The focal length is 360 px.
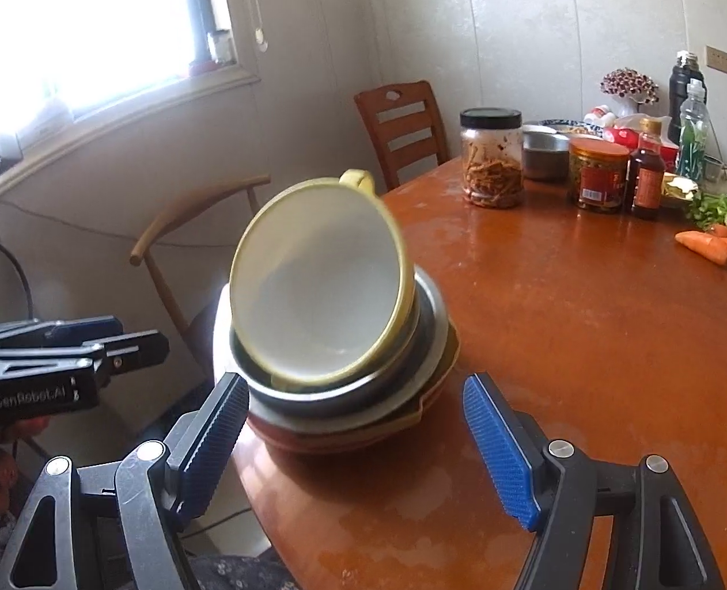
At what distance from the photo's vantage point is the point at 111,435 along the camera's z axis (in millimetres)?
926

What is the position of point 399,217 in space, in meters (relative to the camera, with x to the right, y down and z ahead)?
(0.052, -0.113, 0.507)

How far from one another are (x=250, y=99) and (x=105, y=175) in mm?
522

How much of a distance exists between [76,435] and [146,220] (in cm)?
75.7

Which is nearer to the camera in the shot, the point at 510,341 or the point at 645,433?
the point at 645,433

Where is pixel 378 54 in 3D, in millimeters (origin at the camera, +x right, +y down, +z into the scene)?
(68, -1048, 1300)

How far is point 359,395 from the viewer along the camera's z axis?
0.173 meters

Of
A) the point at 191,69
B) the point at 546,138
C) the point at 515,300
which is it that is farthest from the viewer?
the point at 191,69

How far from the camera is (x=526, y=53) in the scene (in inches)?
36.81

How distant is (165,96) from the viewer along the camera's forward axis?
0.773m

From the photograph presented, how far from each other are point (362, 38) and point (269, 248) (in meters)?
1.465

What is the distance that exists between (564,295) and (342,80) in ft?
4.240

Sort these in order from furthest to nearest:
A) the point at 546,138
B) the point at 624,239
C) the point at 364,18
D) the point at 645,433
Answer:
the point at 364,18, the point at 546,138, the point at 624,239, the point at 645,433

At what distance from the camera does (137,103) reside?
0.723m

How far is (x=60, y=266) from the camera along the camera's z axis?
2.277 feet

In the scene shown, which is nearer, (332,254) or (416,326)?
(416,326)

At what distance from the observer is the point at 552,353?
258 mm

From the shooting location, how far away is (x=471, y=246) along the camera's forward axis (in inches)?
16.17

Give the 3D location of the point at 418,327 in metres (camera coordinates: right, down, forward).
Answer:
(0.029, 0.018, 0.188)

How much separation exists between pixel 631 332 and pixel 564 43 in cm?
113.0

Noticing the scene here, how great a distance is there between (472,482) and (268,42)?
4.174 ft

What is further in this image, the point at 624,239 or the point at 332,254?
the point at 624,239

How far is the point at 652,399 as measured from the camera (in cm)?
19.6
